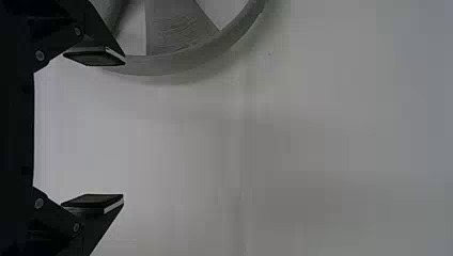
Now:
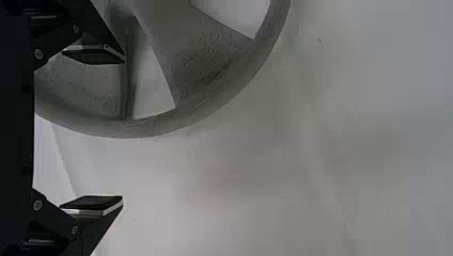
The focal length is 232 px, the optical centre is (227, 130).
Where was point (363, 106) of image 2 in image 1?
[283, 111]
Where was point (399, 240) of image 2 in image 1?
[274, 216]
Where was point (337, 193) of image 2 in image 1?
[243, 168]
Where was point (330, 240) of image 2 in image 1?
[226, 202]
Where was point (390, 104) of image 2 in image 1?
[301, 116]
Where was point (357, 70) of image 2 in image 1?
[287, 85]
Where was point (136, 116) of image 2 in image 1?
hidden
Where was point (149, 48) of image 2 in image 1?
[142, 9]
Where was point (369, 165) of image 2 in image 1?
[272, 155]
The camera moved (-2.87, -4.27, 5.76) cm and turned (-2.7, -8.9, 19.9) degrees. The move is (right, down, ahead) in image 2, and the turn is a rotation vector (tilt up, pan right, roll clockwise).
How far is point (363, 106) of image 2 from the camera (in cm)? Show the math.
Match in image 1: (283, 111)
Lens distortion: small
Corrected for the turn = (283, 111) rotated by (2.7, 8.9, -19.9) degrees = (310, 74)
Parallax in x = 310 - 363 = -53 px
Pixels from centre = 310 - 227 = 83 px
Depth = (focal length * move right - pixels from centre * move ahead) / parallax = (232 * (-2.87) - 83 * 5.76) / (-53) = (-665.84 - 478.08) / (-53) = -1143.92 / (-53) = 21.6 cm
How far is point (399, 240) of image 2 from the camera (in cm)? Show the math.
Match in image 1: (274, 216)
Lens distortion: small
Corrected for the turn = (274, 216) rotated by (2.7, 8.9, -19.9) degrees = (338, 180)
Parallax in x = 338 - 399 = -61 px
Pixels from centre = 338 - 227 = 111 px
Depth = (focal length * move right - pixels from centre * move ahead) / parallax = (232 * (-2.87) - 111 * 5.76) / (-61) = (-665.84 - 639.36) / (-61) = -1305.2 / (-61) = 21.4 cm
